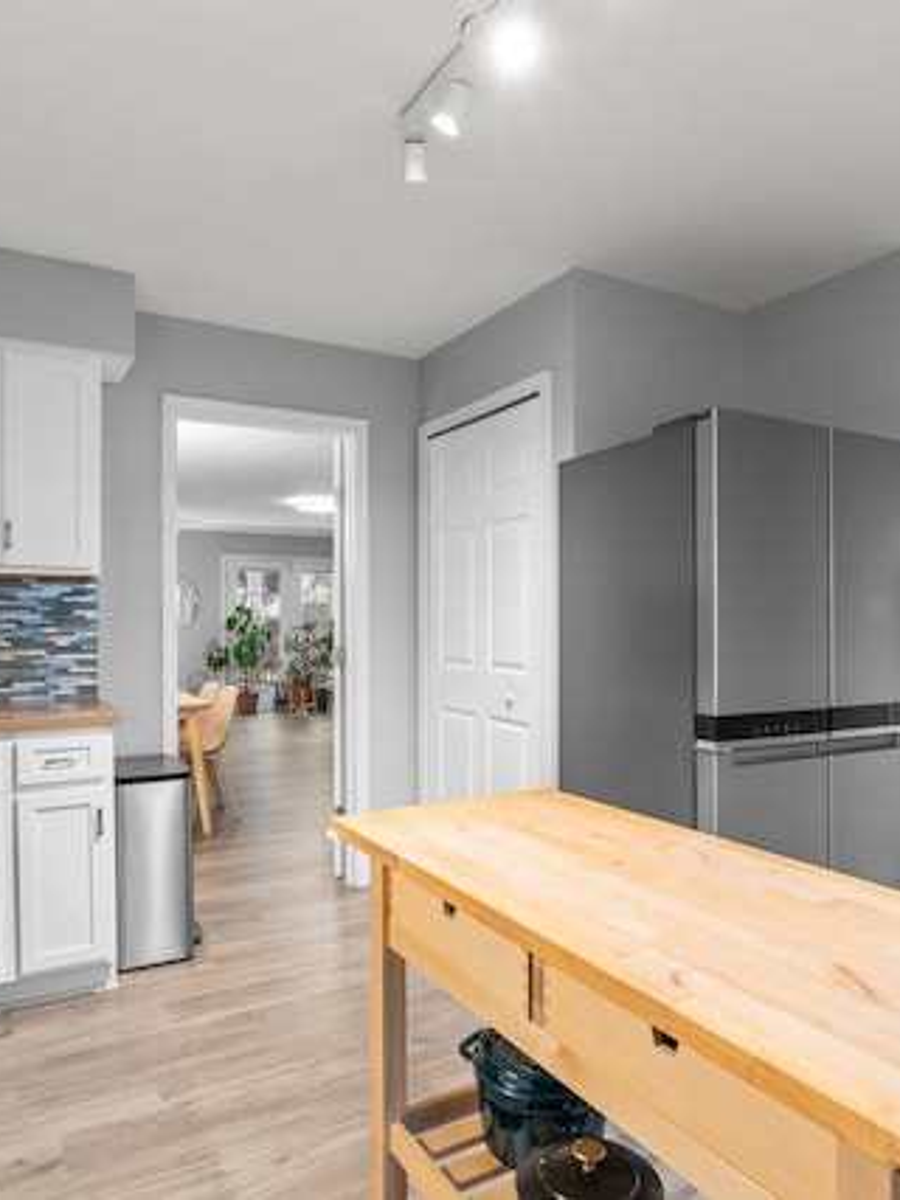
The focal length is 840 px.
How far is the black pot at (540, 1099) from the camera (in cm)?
147.7
